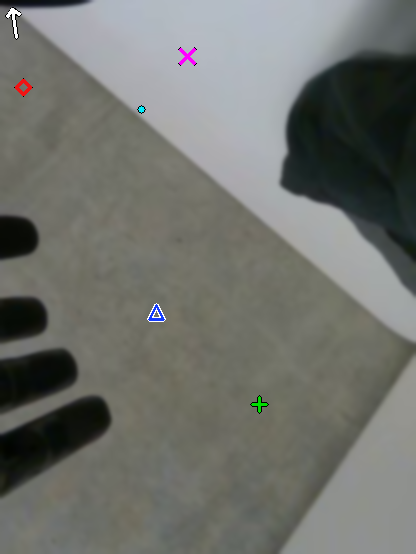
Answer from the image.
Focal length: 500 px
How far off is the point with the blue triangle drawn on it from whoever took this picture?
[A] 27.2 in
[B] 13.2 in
A

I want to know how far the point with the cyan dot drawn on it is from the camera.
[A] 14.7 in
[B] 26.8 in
B

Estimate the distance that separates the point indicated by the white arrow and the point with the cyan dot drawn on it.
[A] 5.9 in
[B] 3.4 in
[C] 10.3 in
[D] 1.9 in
C

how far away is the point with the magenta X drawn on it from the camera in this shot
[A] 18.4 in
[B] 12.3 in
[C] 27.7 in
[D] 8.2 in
A

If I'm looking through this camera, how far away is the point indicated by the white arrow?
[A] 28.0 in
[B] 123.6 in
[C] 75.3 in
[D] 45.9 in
A

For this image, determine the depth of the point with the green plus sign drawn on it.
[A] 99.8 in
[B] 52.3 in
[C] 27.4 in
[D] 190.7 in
C

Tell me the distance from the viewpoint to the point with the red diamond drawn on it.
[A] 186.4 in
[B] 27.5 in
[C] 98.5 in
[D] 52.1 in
B

